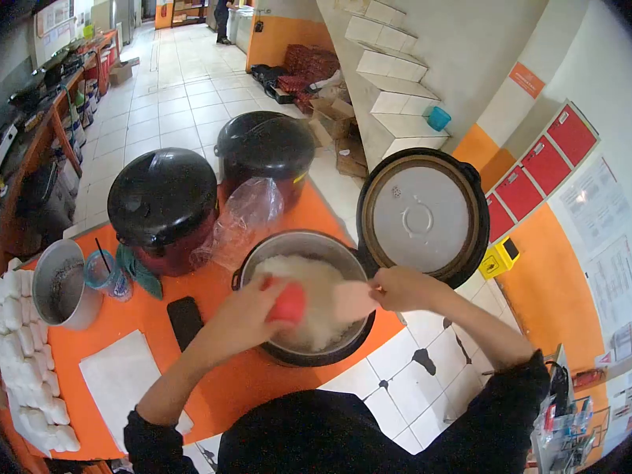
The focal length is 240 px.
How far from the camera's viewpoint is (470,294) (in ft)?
7.508

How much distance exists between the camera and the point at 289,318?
0.339 meters

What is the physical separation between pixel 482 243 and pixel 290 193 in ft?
1.546

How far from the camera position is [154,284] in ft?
1.648

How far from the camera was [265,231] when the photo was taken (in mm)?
553

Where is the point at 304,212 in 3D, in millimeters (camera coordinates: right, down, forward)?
(-36, -77, 751)

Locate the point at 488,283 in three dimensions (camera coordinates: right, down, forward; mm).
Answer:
(1806, 486, 2036)

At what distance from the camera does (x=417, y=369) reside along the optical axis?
4.659 feet

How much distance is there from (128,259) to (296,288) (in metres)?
0.453

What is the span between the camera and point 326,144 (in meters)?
2.185

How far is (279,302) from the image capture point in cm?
33.2

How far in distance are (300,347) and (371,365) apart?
3.891 ft

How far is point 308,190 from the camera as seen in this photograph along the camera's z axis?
32.22 inches

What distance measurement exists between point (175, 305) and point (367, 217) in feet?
1.632

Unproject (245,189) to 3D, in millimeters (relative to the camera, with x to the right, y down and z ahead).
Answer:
(-160, -107, 529)

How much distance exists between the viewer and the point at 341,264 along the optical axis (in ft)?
1.653
